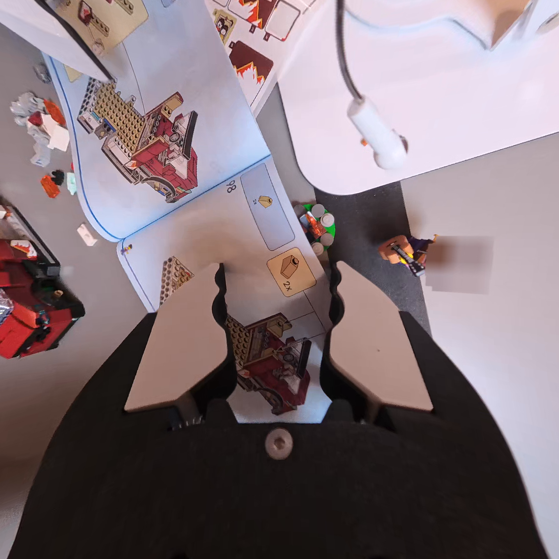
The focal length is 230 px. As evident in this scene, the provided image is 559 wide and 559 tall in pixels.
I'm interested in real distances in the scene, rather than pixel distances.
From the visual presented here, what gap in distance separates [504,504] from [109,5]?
313mm

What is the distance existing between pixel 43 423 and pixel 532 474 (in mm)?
362

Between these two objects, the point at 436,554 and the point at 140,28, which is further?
the point at 140,28

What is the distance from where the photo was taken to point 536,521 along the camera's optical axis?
0.131m

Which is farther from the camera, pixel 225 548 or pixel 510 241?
pixel 510 241

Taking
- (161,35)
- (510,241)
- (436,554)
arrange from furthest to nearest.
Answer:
(161,35)
(510,241)
(436,554)

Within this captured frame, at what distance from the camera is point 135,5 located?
0.162m

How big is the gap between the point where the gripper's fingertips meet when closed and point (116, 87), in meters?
0.173

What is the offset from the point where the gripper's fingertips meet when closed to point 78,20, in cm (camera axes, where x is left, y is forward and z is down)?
(14.7, 2.8, -18.2)

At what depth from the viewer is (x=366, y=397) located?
0.063 m

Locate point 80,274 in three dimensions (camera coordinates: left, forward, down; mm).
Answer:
(161, 190, -4)

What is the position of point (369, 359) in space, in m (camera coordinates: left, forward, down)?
(-0.028, 0.072, 0.025)

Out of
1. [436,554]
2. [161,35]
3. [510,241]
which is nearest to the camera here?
[436,554]

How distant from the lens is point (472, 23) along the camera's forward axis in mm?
116

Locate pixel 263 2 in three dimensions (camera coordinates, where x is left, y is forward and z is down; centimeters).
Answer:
(1.0, 14.0, -16.5)

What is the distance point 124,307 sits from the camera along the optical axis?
7.20 inches

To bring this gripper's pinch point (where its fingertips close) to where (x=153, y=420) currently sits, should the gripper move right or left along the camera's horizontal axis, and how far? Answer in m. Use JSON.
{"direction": "left", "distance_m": 0.030}

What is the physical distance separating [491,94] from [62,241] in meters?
0.301

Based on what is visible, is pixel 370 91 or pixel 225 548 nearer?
pixel 225 548

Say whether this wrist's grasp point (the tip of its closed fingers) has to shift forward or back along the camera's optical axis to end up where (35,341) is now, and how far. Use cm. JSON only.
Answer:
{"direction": "forward", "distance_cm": 3.3}

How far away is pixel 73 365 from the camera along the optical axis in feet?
0.653

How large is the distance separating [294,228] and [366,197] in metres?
0.048

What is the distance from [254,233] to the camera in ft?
0.457

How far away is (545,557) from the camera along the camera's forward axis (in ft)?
0.130

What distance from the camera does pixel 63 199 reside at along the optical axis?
0.188m

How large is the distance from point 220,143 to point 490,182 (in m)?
0.150

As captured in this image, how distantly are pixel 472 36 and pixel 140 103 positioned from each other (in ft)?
0.640
